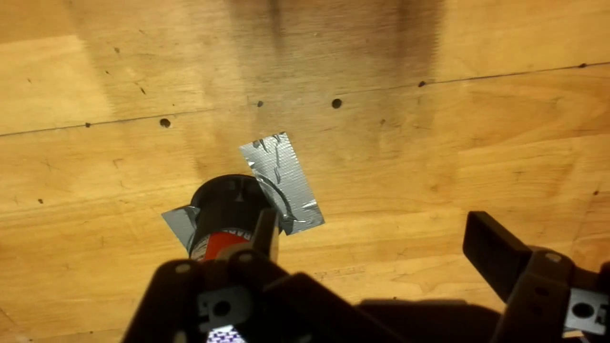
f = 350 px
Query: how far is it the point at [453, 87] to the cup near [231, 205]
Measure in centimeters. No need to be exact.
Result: It's about 24 cm.
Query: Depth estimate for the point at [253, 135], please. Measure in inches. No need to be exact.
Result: Roughly 13 in from the viewpoint.
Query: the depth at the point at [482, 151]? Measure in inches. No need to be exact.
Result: It's 14 in away.
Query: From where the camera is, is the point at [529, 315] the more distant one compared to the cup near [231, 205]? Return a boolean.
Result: False
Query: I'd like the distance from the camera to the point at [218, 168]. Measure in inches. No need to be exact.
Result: Somewhere near 14 in.
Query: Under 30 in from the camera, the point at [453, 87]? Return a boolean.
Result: True
